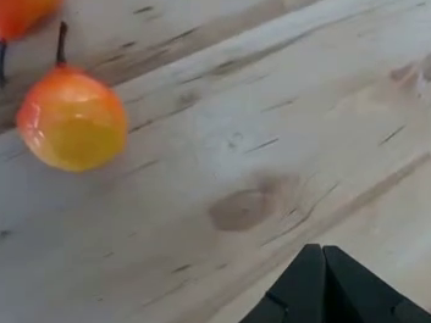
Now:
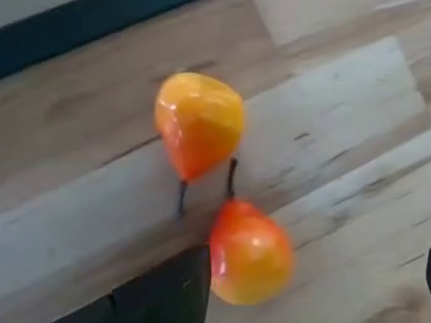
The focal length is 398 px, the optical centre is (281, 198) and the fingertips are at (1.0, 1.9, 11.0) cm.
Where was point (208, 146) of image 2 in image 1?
out of view
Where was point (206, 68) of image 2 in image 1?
out of view
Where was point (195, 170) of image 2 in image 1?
[12, 27]
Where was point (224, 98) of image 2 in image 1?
out of view
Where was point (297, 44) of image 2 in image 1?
out of view
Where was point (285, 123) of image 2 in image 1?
out of view
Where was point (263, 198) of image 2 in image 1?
[100, 71]
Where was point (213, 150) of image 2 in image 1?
[27, 3]
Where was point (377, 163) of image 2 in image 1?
[227, 45]
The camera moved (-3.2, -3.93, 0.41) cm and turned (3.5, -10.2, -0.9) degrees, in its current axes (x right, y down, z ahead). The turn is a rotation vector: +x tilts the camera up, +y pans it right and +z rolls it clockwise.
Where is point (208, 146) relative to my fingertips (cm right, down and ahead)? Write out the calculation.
Same point in image 1: out of view, so can't triangulate
Depth by eye: about 12.9 cm
Right of the camera = (x - centre x) * depth / focal length = (208 - 281) * 12.9 / 398 = -2.4 cm
Down from the camera = (y - centre y) * depth / focal length = (146 - 198) * 12.9 / 398 = -1.7 cm
Offset = (right, down, depth) - fingertips = (-2.4, -1.7, 12.9) - (1.0, 1.9, 11.0) = (-3.4, -3.6, 1.9) cm
Would the fingertips close on that exact spot? no
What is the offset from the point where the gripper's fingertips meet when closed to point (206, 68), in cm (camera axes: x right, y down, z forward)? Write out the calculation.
Same point in image 1: out of view, so can't triangulate
Depth by eye: about 15.1 cm
Right of the camera = (x - centre x) * depth / focal length = (206 - 281) * 15.1 / 398 = -2.8 cm
Down from the camera = (y - centre y) * depth / focal length = (68 - 198) * 15.1 / 398 = -4.9 cm
Offset = (right, down, depth) - fingertips = (-2.8, -4.9, 15.1) - (1.0, 1.9, 11.0) = (-3.8, -6.8, 4.1) cm
Would the fingertips close on that exact spot? no
